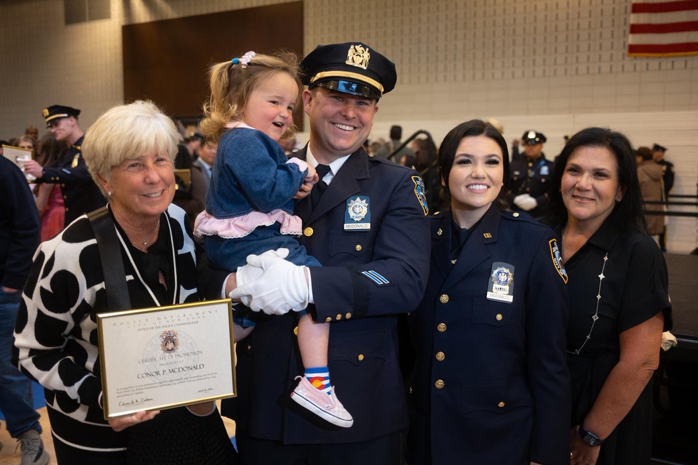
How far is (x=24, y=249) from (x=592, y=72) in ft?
32.1

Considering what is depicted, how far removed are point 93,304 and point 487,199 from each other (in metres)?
1.31

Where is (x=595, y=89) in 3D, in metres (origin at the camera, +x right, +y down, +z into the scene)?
(4.50, -2.61, 9.99)

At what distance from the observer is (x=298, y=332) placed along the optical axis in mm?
1665

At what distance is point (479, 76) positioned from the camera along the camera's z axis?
35.9 ft

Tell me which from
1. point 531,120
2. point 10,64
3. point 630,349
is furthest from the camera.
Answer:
point 10,64

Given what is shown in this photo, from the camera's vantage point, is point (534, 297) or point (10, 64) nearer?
point (534, 297)

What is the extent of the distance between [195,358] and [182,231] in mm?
561

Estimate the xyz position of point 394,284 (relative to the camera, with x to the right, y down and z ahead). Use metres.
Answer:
(0.13, 0.15, 1.58)

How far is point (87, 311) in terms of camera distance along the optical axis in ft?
5.35

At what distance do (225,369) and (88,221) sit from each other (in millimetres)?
644

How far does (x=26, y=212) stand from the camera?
314cm

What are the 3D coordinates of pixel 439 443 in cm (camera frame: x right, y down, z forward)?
(31, 71, 186)

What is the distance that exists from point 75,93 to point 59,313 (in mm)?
16542

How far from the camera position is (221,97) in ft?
6.66

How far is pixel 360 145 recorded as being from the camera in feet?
6.11

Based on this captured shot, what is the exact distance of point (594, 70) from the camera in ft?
32.7

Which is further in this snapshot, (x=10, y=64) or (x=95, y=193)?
(x=10, y=64)

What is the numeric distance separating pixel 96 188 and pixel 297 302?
15.0ft

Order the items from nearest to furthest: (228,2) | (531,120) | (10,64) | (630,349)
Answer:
(630,349) → (531,120) → (228,2) → (10,64)

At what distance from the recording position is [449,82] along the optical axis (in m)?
11.3

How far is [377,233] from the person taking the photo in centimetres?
174

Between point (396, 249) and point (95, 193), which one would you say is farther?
point (95, 193)
